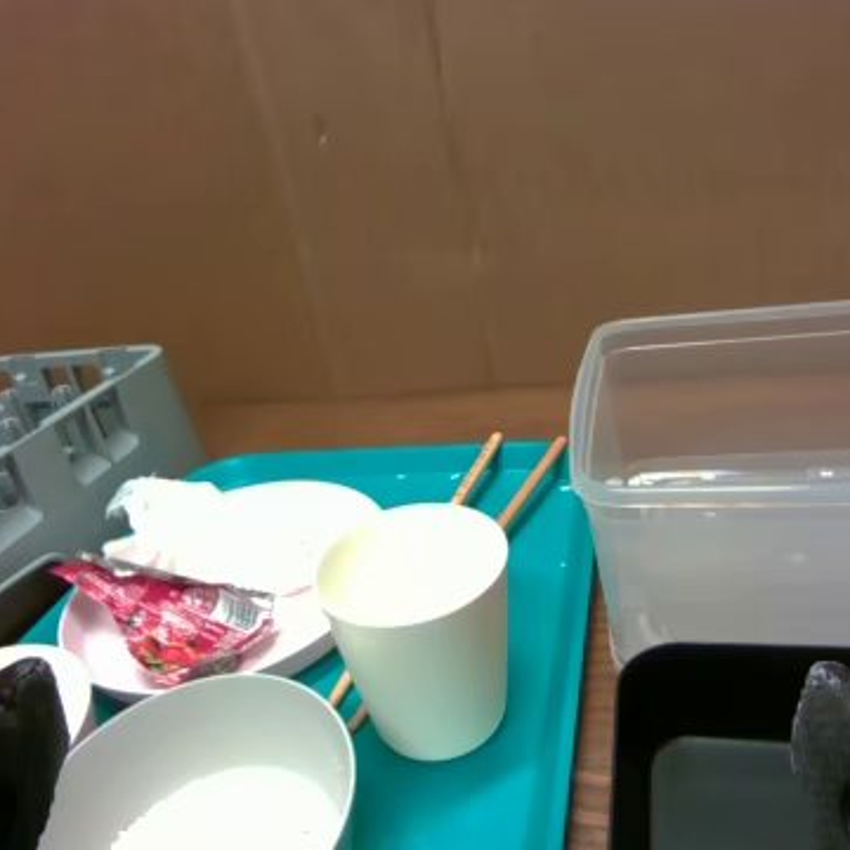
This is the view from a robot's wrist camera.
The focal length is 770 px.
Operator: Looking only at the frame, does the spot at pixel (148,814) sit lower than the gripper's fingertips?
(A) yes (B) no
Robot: (A)
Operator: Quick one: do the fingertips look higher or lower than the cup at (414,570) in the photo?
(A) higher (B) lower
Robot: (B)
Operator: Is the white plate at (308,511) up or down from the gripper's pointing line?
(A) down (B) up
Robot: (A)
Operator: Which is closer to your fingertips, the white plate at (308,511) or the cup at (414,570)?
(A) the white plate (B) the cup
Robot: (B)
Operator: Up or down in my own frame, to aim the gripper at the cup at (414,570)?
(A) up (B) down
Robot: (B)
